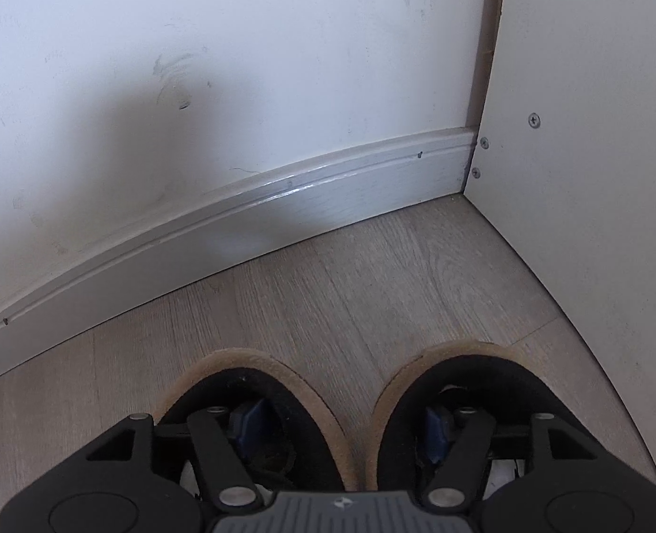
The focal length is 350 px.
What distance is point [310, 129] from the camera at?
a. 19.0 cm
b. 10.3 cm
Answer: a
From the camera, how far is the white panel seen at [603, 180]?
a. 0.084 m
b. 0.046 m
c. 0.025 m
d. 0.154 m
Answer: d
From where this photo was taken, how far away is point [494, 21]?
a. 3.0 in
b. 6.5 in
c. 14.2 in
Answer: b
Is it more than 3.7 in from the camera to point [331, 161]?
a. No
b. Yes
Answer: b
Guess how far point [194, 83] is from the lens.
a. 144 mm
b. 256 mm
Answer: a
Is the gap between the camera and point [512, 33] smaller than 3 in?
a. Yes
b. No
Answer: b
